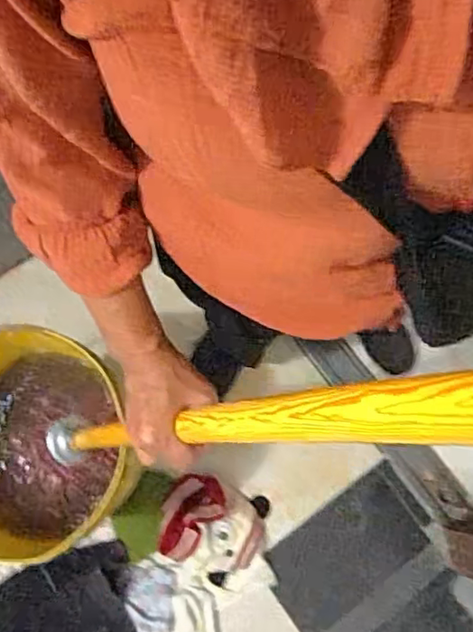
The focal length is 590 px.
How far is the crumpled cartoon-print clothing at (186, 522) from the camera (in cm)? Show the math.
Endpoints: (119, 508), (264, 550)
Physical size ~ 27.4 cm
Size in the image = sqrt((264 - 119)**2 + (550 - 508)**2) = 151 px
Distance = focal length * physical size / size in the image = 590 * 27.4 / 151 = 107.1 cm
